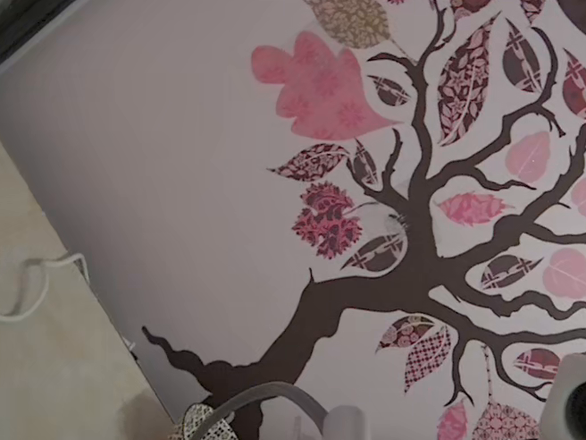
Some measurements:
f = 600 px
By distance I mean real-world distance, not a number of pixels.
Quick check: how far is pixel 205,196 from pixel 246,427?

0.283 meters

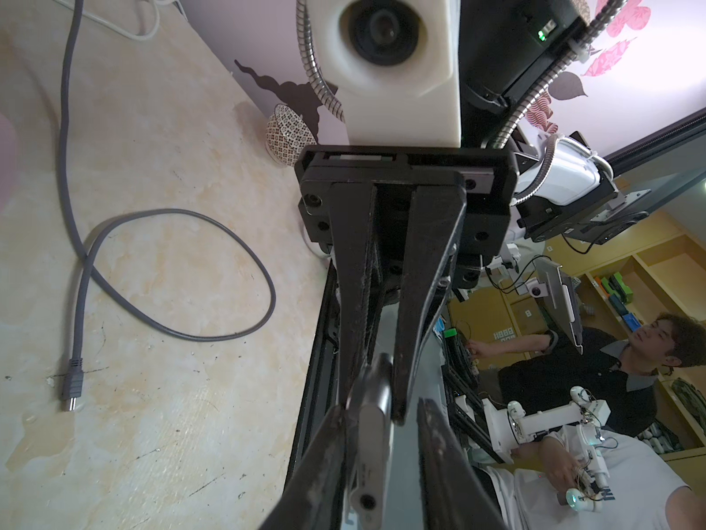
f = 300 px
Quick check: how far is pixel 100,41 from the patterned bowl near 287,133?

0.249 meters

